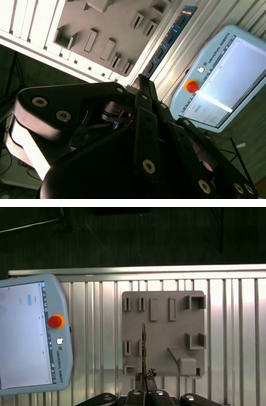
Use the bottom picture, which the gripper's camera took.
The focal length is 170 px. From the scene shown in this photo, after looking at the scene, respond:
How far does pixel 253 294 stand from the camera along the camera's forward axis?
0.430m

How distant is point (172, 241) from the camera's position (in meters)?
1.235

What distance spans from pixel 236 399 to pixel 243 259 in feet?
3.568

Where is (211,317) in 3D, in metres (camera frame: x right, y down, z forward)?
(0.200, 0.027, 0.436)

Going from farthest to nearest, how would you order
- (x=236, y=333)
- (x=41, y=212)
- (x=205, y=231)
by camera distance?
(x=41, y=212) > (x=205, y=231) > (x=236, y=333)

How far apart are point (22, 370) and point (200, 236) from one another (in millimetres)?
1280

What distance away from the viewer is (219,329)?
434 millimetres

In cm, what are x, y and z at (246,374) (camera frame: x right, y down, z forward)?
(28.7, 17.2, 42.7)

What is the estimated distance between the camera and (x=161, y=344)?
437 millimetres

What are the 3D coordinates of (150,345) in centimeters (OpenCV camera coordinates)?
(4.6, 9.9, 43.9)

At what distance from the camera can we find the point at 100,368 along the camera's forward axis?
1.485ft

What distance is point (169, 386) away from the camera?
0.440m

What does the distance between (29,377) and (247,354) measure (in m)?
0.556

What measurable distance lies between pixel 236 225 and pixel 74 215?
117.9 centimetres

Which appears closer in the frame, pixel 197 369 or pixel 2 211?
pixel 197 369

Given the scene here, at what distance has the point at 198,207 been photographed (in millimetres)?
1230

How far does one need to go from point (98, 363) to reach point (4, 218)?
1508mm

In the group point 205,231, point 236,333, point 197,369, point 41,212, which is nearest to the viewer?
point 197,369

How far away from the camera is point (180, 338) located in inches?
17.10

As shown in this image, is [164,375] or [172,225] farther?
[172,225]

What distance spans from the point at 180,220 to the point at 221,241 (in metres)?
0.327

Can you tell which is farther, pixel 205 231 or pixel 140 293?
pixel 205 231

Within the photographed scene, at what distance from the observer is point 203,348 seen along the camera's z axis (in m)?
0.393
